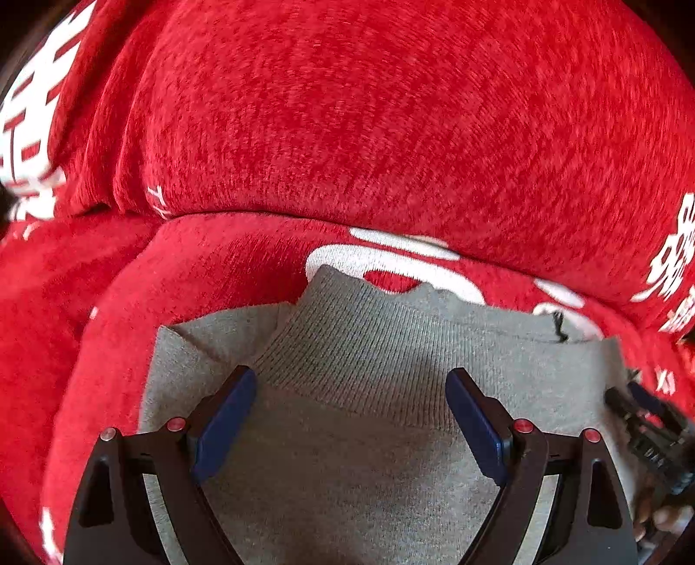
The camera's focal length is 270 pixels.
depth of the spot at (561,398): 12 cm
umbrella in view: no
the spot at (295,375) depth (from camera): 12 cm
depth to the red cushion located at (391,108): 12 cm
